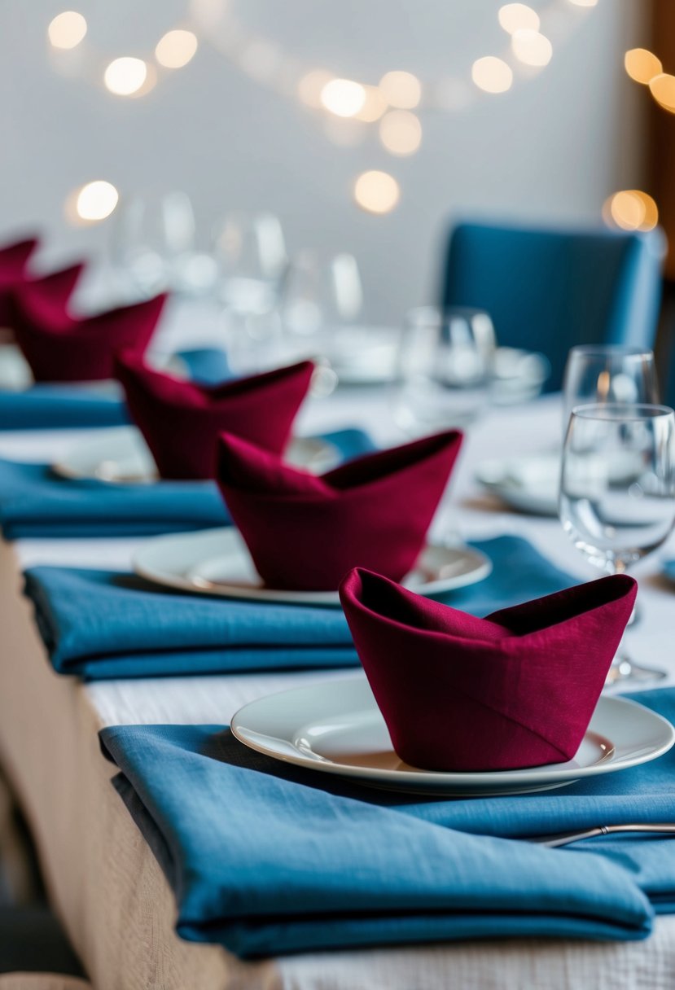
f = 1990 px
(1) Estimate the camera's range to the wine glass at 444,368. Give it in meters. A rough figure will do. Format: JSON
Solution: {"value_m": 1.8}
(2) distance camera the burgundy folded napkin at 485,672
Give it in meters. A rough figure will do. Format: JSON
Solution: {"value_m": 1.1}
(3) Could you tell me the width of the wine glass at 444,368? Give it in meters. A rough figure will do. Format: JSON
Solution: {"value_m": 0.1}
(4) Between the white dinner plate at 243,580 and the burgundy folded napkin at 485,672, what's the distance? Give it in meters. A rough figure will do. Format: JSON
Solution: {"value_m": 0.4}
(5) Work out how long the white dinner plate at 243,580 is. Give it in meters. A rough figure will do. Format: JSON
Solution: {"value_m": 0.3}
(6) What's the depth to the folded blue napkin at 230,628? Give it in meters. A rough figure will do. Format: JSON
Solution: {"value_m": 1.4}
